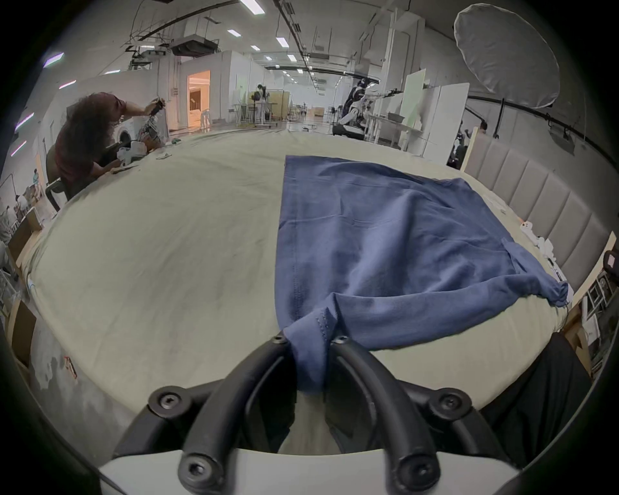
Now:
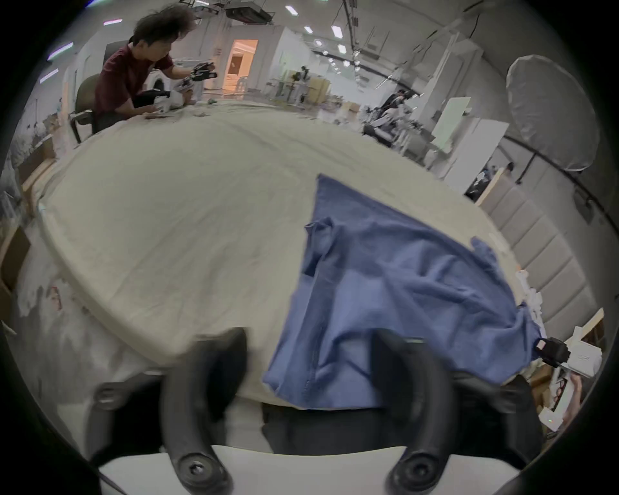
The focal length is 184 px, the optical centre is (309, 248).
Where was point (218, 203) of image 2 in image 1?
[182, 242]
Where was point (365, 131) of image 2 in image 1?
[334, 132]
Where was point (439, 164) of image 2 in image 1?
[415, 143]
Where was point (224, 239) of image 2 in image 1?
[190, 281]
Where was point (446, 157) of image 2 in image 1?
[419, 133]
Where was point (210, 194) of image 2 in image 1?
[173, 235]
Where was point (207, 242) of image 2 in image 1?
[174, 289]
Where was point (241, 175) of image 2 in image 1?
[204, 206]
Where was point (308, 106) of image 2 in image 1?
[274, 122]
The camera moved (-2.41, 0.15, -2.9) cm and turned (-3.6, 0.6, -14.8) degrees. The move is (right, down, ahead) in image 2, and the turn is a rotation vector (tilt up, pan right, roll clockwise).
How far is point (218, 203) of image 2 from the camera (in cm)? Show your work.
In image 1: (182, 242)
Lens distortion: too large to triangulate
Depth ≈ 19.0 cm
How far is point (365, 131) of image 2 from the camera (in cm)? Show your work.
In image 1: (334, 132)
Lens distortion: too large to triangulate
Depth ≈ 328.7 cm
